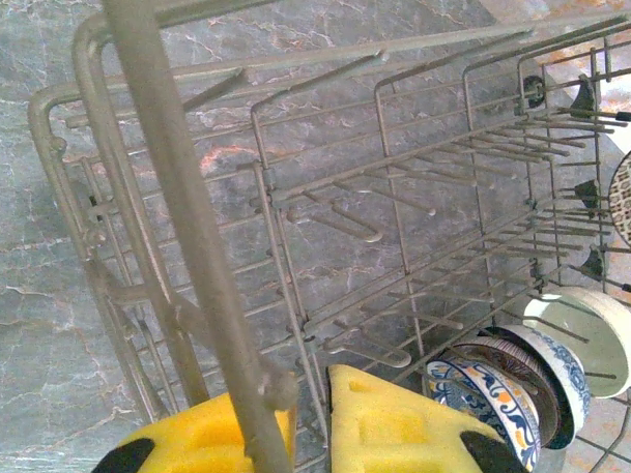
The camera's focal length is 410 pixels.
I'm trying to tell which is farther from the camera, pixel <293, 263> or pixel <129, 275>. Pixel <293, 263>
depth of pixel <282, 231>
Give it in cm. Approx. 32.4 cm
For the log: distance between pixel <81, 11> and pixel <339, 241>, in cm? Approx. 24.3 cm
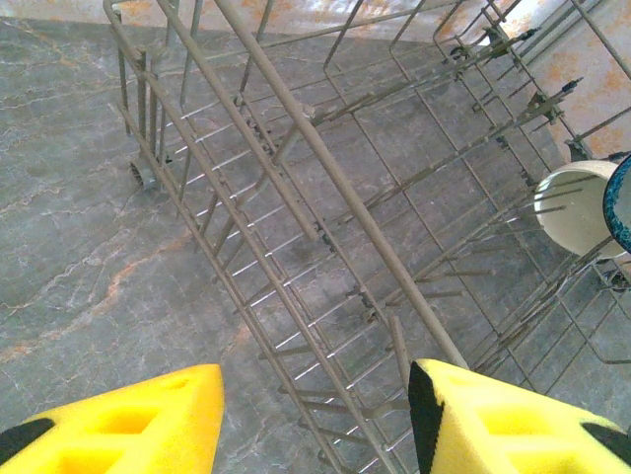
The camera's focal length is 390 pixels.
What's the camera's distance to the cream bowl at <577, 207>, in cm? Approx. 45.8 cm
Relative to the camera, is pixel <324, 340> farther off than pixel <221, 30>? Nope
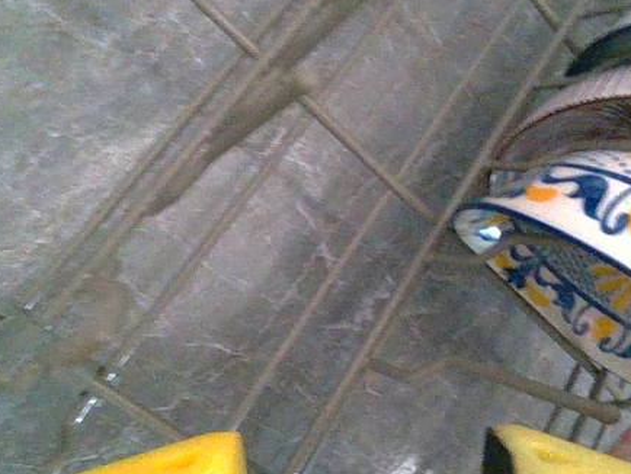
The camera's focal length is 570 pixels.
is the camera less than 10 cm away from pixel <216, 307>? Nope
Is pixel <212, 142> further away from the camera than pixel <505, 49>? Nope
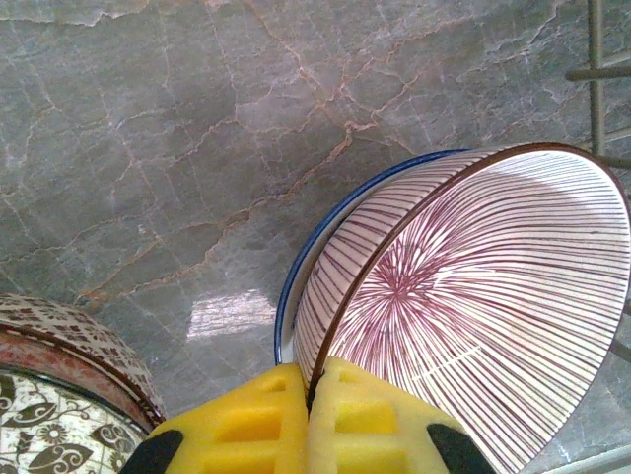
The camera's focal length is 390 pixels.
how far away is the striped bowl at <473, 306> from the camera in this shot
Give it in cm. Approx. 14.2 cm
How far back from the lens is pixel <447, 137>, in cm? Approx. 17.3 cm
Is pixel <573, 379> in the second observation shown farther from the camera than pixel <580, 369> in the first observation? Yep
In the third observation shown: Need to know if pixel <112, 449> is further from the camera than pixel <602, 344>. Nope
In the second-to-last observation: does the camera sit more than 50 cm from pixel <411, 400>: Nope
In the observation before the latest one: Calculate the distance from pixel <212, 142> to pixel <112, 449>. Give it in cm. Approx. 11.2 cm
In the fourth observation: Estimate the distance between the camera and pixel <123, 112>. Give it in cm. Approx. 13.8 cm
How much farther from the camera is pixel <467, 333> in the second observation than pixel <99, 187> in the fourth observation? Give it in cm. 28.3 cm
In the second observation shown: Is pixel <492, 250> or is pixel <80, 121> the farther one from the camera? Pixel <492, 250>
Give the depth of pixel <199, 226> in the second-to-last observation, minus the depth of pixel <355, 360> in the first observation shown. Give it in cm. -16.7 cm
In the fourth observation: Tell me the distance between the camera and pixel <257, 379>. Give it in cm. Approx. 8.1 cm
